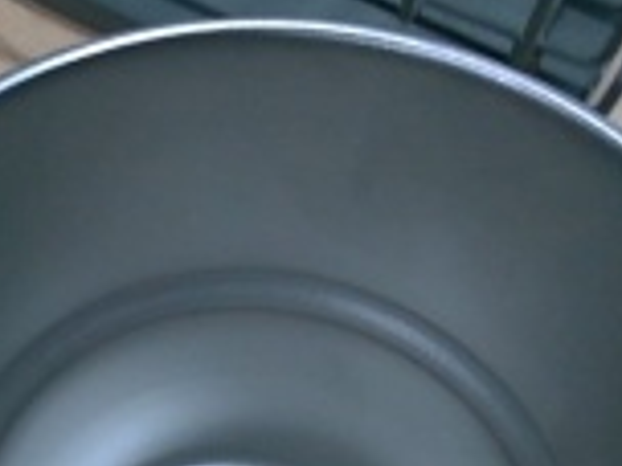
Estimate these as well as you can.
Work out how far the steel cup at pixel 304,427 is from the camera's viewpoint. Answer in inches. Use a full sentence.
The steel cup at pixel 304,427 sits 4.5in from the camera.

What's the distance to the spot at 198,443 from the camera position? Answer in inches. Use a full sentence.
The camera is separated from the spot at 198,443 by 4.5in.

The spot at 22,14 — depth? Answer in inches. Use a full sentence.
Relative to the camera, the spot at 22,14 sits at a depth of 10.4in.

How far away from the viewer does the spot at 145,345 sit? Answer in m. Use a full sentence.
The spot at 145,345 has a depth from the camera of 0.105m.

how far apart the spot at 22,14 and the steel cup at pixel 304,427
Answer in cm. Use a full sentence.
The segment joining the spot at 22,14 and the steel cup at pixel 304,427 has a length of 19.5cm.

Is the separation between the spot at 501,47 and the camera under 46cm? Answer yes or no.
yes

